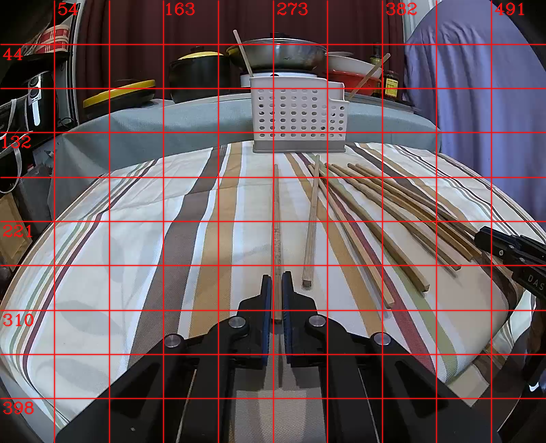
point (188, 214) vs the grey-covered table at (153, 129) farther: the grey-covered table at (153, 129)
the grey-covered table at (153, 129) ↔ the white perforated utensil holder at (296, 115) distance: 377mm
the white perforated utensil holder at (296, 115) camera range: 334mm
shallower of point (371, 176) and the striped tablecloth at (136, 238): the striped tablecloth at (136, 238)
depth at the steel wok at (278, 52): 419mm
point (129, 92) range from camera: 433mm
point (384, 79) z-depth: 547mm
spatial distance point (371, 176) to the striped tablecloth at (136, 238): 307mm
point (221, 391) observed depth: 41mm
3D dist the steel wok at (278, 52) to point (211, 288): 598mm
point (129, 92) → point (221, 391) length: 766mm
